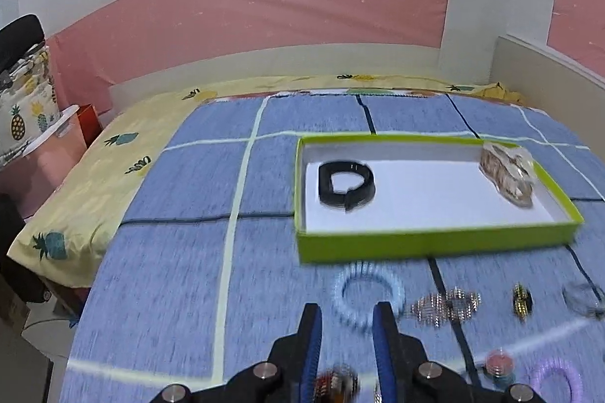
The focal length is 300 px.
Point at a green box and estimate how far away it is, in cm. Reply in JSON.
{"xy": [430, 242], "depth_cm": 22.4}
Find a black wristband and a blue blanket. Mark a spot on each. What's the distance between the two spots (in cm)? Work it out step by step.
Black wristband: pixel (359, 195), depth ~ 27.3 cm
Blue blanket: pixel (189, 300), depth ~ 20.1 cm
Gap in the image plane ~ 15.3 cm
Depth gap = 27.3 - 20.1 = 7.2 cm
Straight-line distance = sqrt(gap in the image plane**2 + depth gap**2) = sqrt(15.3**2 + 7.2**2) = 16.9 cm
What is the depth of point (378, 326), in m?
0.105
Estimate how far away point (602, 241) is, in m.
0.262
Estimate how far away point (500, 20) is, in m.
1.097
